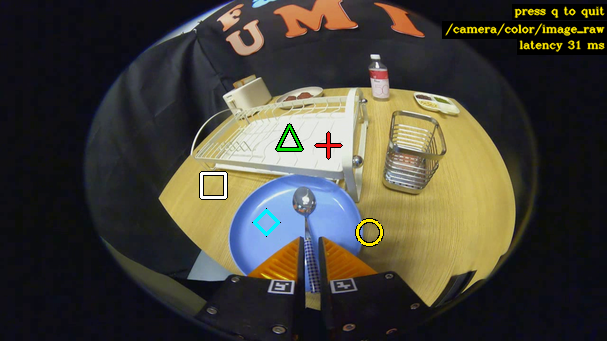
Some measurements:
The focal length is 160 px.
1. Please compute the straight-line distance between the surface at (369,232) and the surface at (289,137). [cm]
The segment joining the surface at (369,232) and the surface at (289,137) has a length of 29.5 cm.
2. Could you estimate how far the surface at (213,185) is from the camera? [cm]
The surface at (213,185) lies at roughly 33.2 cm from the camera.
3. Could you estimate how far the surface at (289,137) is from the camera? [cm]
The estimated depth of the surface at (289,137) from the camera is 36.3 cm.
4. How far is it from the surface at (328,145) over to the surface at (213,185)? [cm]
Straight-line distance, the surface at (328,145) to the surface at (213,185): 29.2 cm.
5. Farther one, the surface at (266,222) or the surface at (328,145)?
Of the surface at (266,222) and the surface at (328,145), the one with the larger depth is the surface at (328,145).
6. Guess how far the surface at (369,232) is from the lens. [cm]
In this image, the depth of the surface at (369,232) is roughly 17.8 cm.
